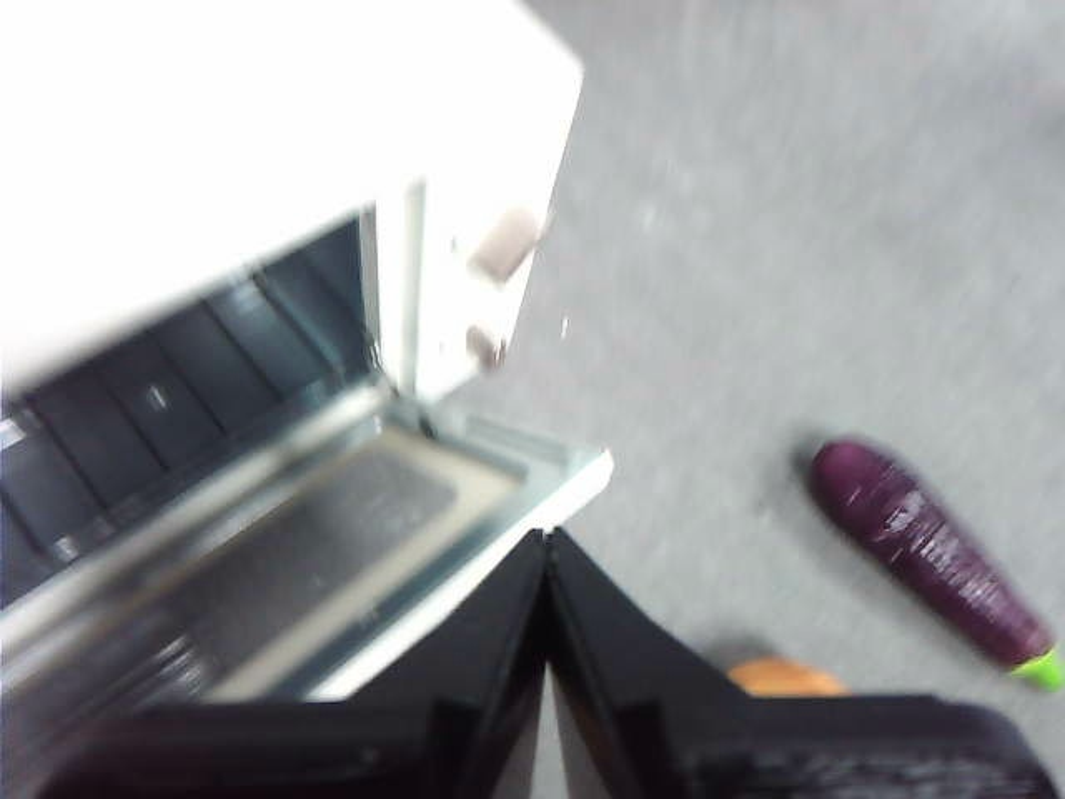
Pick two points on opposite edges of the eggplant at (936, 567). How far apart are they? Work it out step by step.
True size: about 4.4 cm
Edges: (914, 593), (969, 531)
Size in the image = sqrt((969 - 914)^2 + (593 - 531)^2) = 83 px
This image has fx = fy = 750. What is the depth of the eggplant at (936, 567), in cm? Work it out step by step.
Depth = focal length * true size / size in the image = 750 * 4.4 / 83 = 39.8 cm
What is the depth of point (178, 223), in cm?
19.2
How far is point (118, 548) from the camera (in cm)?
30.8
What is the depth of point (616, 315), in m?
0.46
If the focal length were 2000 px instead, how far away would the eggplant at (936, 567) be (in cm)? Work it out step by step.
Depth = focal length * true size / size in the image = 2000 * 4.4 / 83 = 106.0 cm
